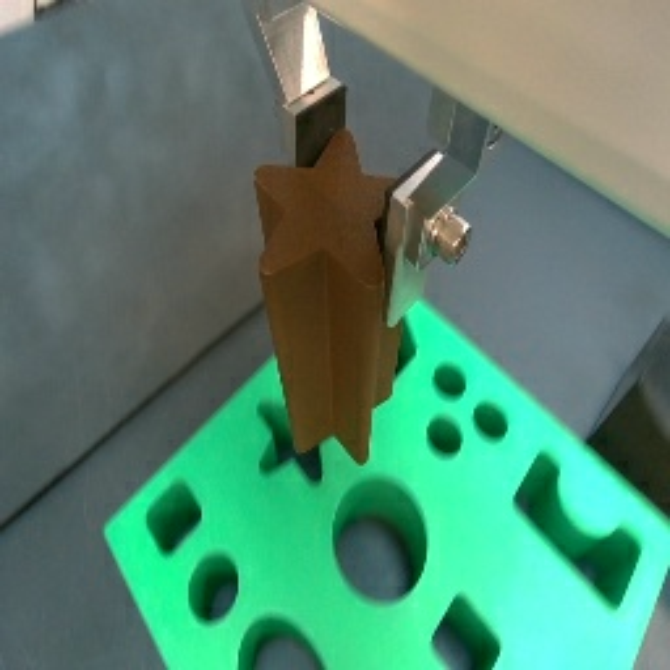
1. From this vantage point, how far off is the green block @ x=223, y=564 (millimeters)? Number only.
239
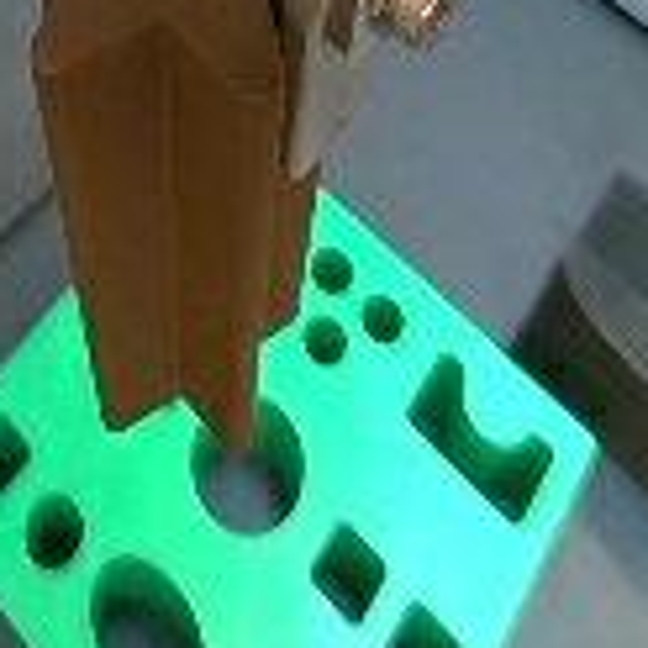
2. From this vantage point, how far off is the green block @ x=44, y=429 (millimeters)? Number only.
384
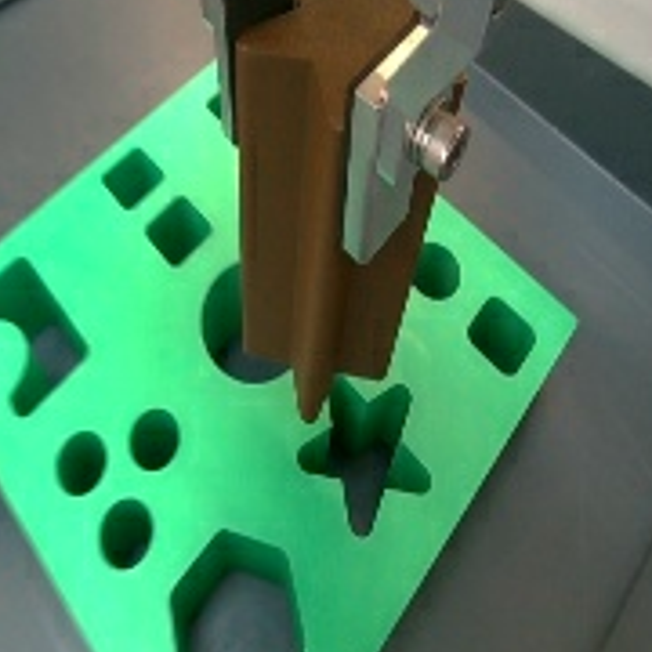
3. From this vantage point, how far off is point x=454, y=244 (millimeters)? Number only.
302
